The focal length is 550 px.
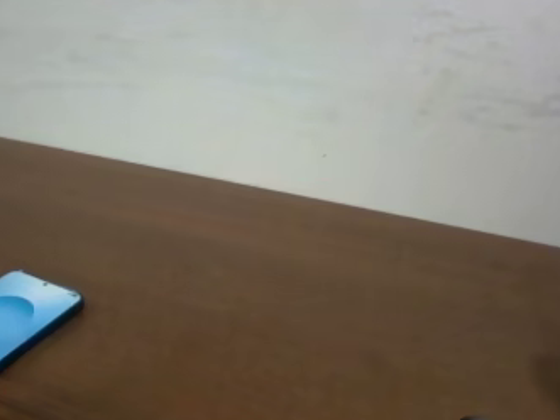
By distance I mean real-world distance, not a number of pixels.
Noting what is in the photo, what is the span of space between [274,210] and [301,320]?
19.9 centimetres

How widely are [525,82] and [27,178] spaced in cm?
52.4

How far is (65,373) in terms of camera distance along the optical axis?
0.34 metres

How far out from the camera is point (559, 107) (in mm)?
572

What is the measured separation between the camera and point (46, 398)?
314mm

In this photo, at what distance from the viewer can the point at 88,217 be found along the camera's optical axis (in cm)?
53.2

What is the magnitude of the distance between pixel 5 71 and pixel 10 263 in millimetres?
338

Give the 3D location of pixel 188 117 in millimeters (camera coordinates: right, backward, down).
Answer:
(-109, -646, -109)

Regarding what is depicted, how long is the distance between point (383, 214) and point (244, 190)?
158mm

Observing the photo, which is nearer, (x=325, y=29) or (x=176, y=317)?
(x=176, y=317)

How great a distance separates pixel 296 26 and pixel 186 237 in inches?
9.79

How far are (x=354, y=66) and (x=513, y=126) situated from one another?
0.17 metres

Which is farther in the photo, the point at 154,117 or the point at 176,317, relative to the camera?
the point at 154,117

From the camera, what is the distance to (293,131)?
63.0cm

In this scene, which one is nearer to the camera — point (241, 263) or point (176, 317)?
point (176, 317)

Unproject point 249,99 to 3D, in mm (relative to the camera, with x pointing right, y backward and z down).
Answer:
(-36, -625, -124)

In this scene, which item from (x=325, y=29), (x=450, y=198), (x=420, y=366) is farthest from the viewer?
(x=450, y=198)

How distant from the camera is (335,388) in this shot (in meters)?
0.37

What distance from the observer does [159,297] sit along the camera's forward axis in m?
0.43

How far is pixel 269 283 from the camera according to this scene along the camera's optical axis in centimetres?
47.3

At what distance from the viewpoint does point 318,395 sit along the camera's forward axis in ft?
1.18

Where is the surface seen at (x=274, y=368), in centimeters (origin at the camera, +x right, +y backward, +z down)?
(-0.4, -37.6, 10.9)

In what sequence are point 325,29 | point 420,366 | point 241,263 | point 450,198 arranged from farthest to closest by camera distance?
point 450,198, point 325,29, point 241,263, point 420,366
